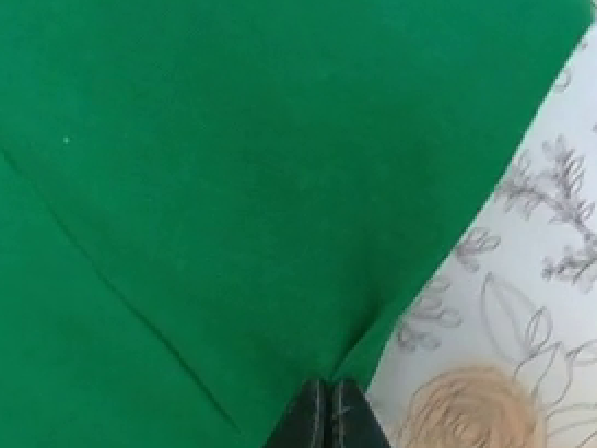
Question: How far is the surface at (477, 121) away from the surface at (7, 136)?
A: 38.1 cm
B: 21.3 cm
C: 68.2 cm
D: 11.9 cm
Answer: D: 11.9 cm

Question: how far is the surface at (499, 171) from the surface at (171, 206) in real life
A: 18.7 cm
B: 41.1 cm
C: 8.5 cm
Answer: C: 8.5 cm

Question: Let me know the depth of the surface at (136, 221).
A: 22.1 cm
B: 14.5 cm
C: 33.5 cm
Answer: A: 22.1 cm

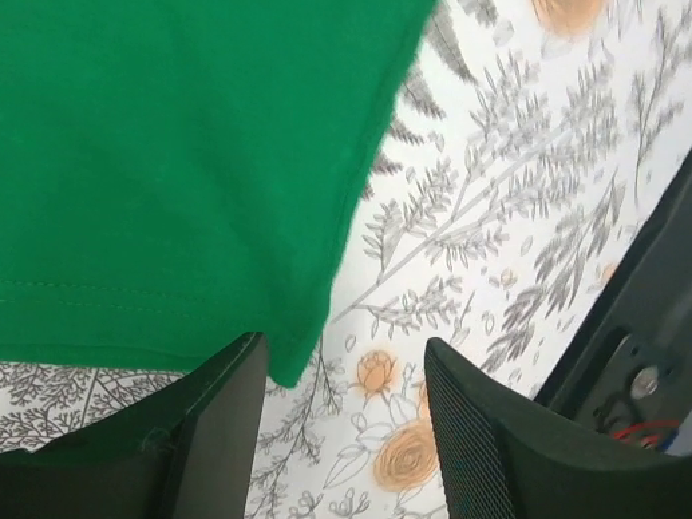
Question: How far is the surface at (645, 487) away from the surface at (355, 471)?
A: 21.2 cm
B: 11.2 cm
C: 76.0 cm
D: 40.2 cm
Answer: A: 21.2 cm

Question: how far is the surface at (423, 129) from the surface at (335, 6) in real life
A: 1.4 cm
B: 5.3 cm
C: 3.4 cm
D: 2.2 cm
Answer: B: 5.3 cm

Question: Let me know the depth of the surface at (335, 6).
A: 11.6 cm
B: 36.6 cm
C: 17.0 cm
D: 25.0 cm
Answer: C: 17.0 cm

